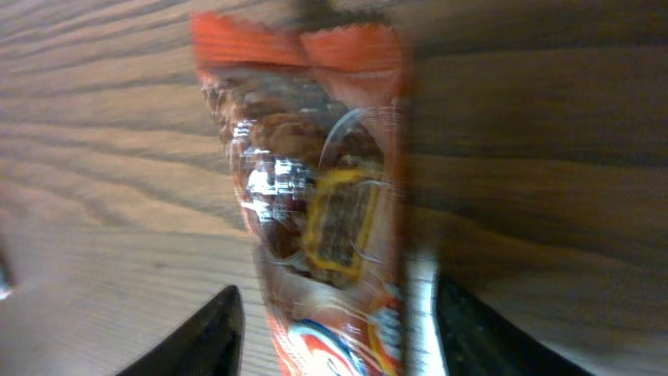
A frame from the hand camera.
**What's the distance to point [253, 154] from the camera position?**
It's roughly 8.9 centimeters from the lens.

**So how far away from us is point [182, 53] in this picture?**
Its depth is about 12.1 centimeters.

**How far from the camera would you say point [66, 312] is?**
I'd say 20.2 centimeters.

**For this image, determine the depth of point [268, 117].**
Approximately 8.6 centimeters.

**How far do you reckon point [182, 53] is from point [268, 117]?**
approx 6.1 centimeters

